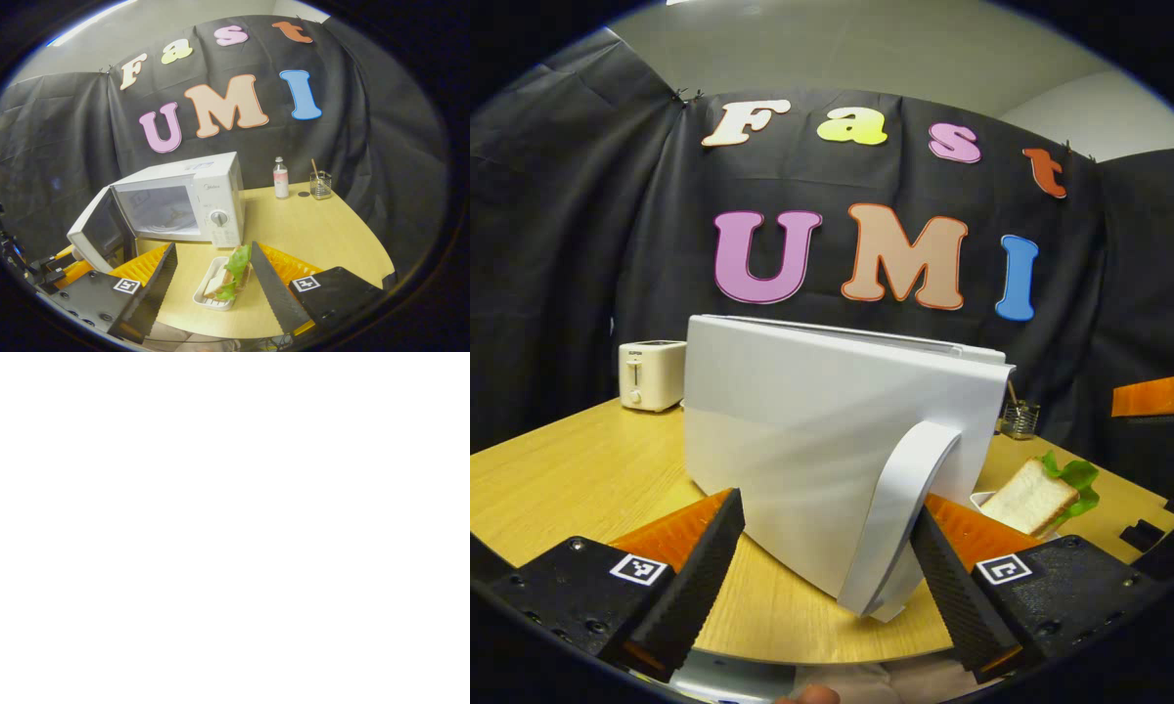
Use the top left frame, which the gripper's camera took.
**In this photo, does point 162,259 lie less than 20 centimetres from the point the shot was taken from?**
yes

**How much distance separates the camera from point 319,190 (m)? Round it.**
approx. 0.56 metres

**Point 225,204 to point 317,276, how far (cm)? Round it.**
approx. 28 centimetres

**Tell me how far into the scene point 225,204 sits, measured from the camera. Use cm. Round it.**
approx. 34 centimetres

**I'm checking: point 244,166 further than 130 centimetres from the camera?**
no

